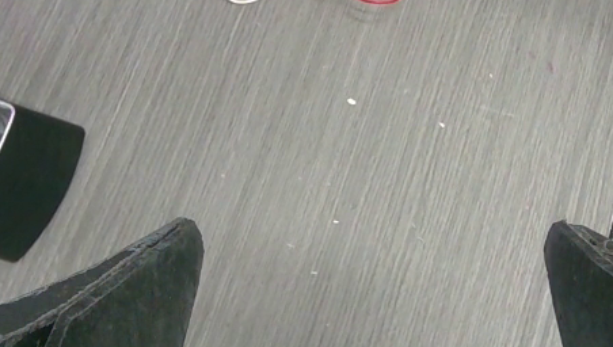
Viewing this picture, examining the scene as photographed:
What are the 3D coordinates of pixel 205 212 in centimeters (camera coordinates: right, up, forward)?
(-6.2, -2.4, 38.6)

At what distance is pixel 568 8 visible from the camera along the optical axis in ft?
1.288

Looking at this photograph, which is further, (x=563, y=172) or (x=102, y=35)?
(x=102, y=35)

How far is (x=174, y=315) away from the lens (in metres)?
0.133

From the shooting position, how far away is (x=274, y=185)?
1.264 ft

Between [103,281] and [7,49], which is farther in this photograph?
[7,49]

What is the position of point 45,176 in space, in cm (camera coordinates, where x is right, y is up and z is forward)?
(-15.3, -0.2, 37.5)

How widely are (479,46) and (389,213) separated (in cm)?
13.2

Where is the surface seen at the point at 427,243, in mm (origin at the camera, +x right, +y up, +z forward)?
(79, -45, 370)

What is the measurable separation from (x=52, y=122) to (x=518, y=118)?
0.293m

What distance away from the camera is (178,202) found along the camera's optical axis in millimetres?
388

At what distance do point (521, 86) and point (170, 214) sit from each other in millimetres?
247

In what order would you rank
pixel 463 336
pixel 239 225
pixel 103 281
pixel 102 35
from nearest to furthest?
pixel 103 281 → pixel 463 336 → pixel 239 225 → pixel 102 35

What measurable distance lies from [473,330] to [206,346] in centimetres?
16.5

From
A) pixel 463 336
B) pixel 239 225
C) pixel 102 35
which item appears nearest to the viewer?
pixel 463 336

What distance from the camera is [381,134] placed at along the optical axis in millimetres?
386

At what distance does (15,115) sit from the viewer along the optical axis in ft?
1.116

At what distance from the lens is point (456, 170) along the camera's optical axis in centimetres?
37.8

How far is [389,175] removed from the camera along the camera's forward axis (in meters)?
0.381

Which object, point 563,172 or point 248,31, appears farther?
point 248,31

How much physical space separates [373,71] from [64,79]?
204 mm

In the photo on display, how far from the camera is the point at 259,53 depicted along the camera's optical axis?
0.403 meters
